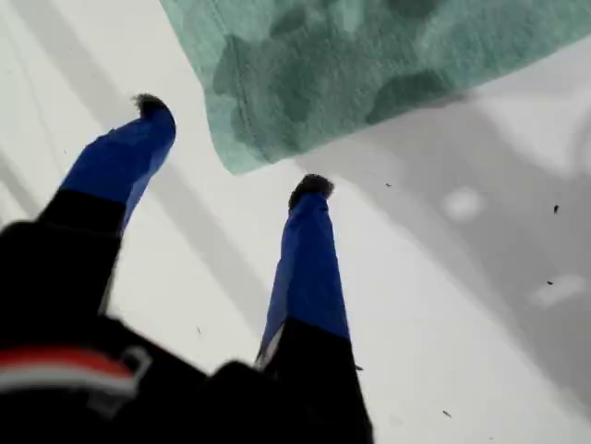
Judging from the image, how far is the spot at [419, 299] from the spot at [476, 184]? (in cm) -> 5.7 centimeters
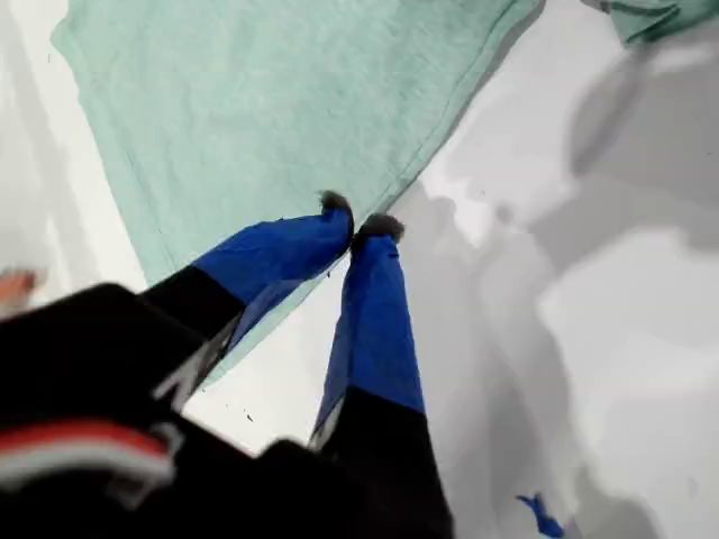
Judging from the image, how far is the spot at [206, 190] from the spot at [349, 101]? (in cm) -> 8.8 centimeters
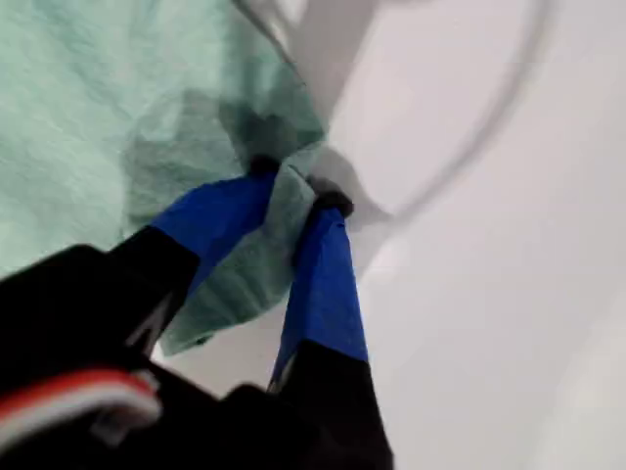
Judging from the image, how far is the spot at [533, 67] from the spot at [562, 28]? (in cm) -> 1.3 centimeters
